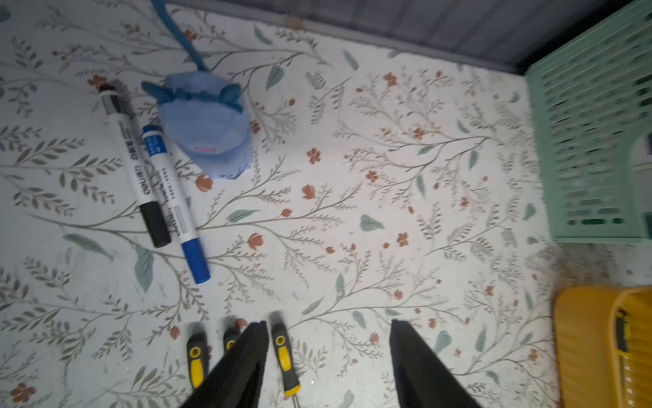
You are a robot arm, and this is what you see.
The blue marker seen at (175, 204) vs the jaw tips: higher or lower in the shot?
The blue marker seen at (175, 204) is higher in the shot.

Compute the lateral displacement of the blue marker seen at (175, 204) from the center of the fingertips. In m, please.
Roughly 0.133 m to the left.

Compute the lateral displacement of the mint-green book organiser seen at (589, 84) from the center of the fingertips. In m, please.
Roughly 0.340 m to the right.

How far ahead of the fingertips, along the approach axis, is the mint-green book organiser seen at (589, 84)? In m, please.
0.263 m.

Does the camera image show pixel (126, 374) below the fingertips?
Yes.

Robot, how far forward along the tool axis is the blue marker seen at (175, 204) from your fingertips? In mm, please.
About 118 mm along the axis.

